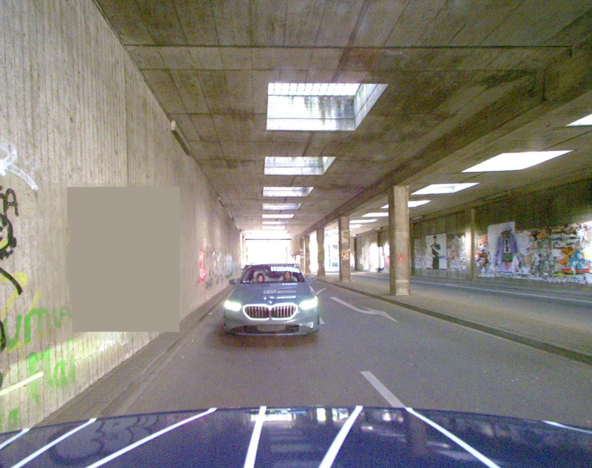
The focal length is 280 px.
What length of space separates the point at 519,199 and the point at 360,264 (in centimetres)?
2425

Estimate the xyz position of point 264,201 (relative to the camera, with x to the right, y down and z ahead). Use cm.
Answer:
(-186, -173, 1545)

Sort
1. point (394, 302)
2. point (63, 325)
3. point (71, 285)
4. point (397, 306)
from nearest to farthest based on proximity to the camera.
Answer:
point (63, 325), point (71, 285), point (397, 306), point (394, 302)

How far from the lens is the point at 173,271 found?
6522 mm

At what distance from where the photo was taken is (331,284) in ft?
58.6

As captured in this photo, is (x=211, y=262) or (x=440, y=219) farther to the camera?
(x=440, y=219)

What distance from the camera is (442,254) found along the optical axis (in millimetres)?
22306

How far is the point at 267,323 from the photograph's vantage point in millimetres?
4753

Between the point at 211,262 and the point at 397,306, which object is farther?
the point at 211,262

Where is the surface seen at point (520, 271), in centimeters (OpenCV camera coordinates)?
(1135, 205, 1597)

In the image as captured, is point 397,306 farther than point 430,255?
No

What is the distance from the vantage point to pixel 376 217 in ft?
77.4

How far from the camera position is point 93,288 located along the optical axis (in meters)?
3.25

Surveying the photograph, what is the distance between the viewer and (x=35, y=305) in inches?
92.7

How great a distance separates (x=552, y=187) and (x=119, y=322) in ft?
58.6

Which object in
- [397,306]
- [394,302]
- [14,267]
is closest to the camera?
[14,267]

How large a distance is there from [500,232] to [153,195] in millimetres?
18410

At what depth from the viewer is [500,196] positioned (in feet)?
56.3

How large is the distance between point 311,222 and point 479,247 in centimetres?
1153

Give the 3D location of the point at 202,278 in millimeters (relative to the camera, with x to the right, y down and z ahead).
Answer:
(-3461, 1613, 9850)

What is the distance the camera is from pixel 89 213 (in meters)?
3.32

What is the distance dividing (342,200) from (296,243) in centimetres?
2448

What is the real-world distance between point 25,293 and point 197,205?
7.49 metres
